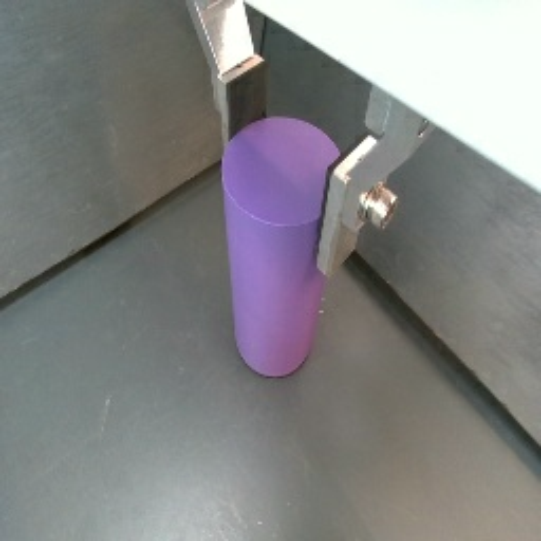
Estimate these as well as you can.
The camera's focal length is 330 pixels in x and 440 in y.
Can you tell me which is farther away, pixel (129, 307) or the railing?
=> Railing not visible
How far is pixel (85, 468) to pixel (138, 318)?
=> 72 mm
Point to a purple cylinder peg.
=> (271, 277)
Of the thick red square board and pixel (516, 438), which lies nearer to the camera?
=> Not in view
